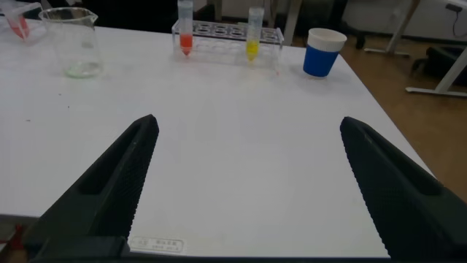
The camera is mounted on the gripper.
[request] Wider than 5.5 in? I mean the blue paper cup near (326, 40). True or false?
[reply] False
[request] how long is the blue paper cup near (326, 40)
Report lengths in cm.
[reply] Approx. 10.4 cm
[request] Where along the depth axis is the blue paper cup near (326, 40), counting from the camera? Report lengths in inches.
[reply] Approx. 18.3 in
